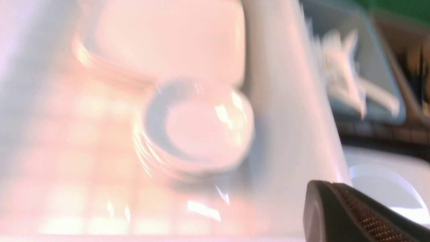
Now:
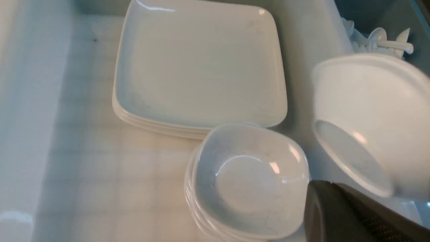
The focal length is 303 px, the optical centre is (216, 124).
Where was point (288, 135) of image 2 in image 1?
hidden
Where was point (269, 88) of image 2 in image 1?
[228, 58]
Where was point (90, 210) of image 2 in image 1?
[33, 140]
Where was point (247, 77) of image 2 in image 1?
[209, 45]
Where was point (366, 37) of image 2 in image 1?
[322, 38]
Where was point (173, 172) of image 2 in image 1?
[125, 119]
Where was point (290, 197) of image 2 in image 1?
[231, 142]
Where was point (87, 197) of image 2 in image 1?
[32, 128]
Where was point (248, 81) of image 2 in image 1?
[209, 48]
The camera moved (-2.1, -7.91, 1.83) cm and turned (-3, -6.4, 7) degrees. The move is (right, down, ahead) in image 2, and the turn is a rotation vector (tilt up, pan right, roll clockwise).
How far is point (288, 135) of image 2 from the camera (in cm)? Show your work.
Same point in image 1: hidden, so can't triangulate
Depth: about 45.8 cm
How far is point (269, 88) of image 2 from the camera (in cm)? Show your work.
Same point in image 1: (228, 58)
Lens distortion: small
With the camera's turn undone = (228, 58) rotated by (3, 6.4, -7) degrees = (253, 37)
Disparity in y = 37 - 88 = -51 px
Pixels from centre = 37 - 124 = -87 px
Depth = (focal length * move down - pixels from centre * move ahead) / disparity = (303 * (-7.91) - (-87) * 1.83) / (-51) = (-2396.73 - (-159.21)) / (-51) = -2237.52 / (-51) = 43.9 cm
